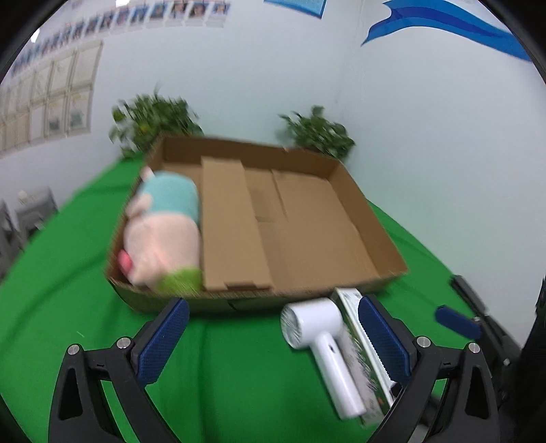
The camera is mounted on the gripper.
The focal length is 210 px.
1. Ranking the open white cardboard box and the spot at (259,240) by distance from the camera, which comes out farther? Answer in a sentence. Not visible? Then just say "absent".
absent
2. At which pixel can you see the long white-green flat box, and how far away, in m? Not visible? Then just say "absent".
(362,344), 0.204 meters
3. Locate a shallow cardboard box and estimate the distance from the camera (m). Not visible? Then just say "absent".
(372,239), 0.426 meters
4. Give me the range from the camera to the spot at (253,403). In m, please. Answer in a sentence.
The spot at (253,403) lies at roughly 0.171 meters from the camera.
